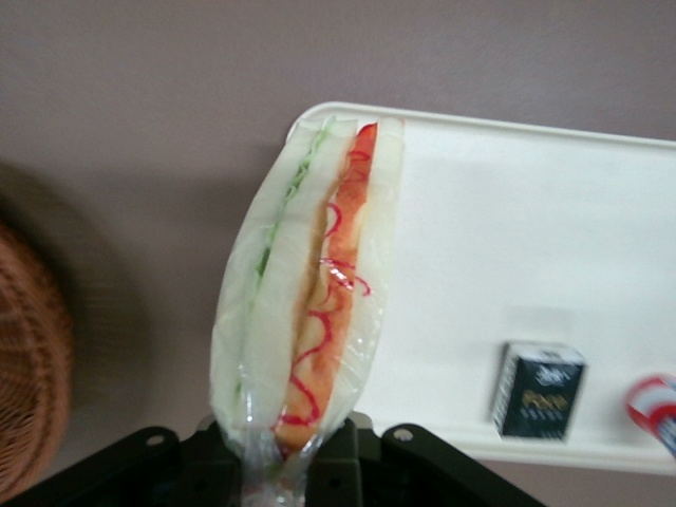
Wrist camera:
Question: Distance of the sandwich at [306, 285] from the lens?
Answer: 5.2in

Question: If I'm looking through this camera, how far away is point [146, 297]?
Answer: 12.5in

Question: How far does the camera sit from point [38, 368]?
Answer: 10.5in

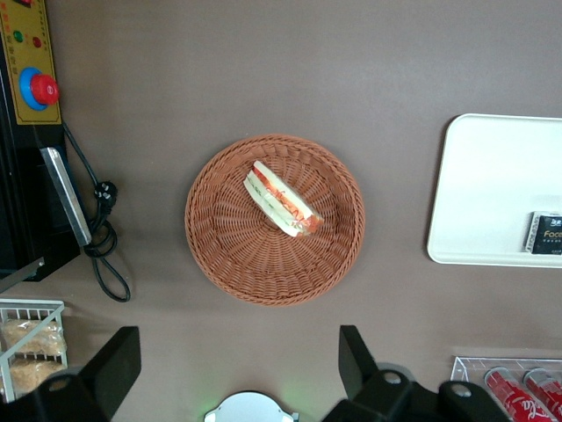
Question: Distance of the basket at [220, 264] from the lens?
Answer: 23.6in

Question: If I'm looking through this camera, how far away is point [293, 70]?
Answer: 21.5in

Question: How far does the camera sit from point [122, 387]?
Answer: 5.0in

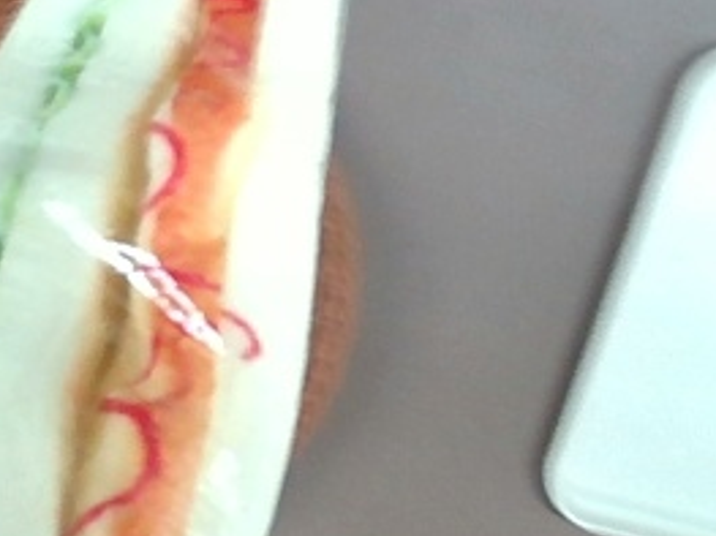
Question: Distance of the sandwich at [112, 349] from the lens?
Answer: 5.1in

Question: If I'm looking through this camera, how far away is point [518, 164]?
Answer: 21.8in

Question: How far does the camera sit from point [181, 423]?
Answer: 5.0in

